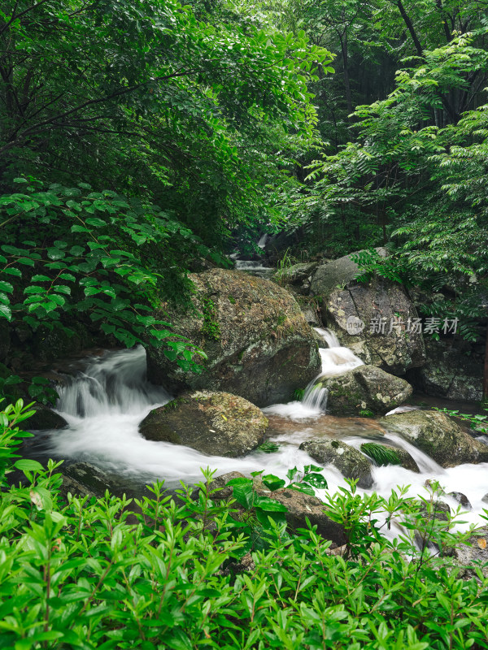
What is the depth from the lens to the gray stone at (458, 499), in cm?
453.1
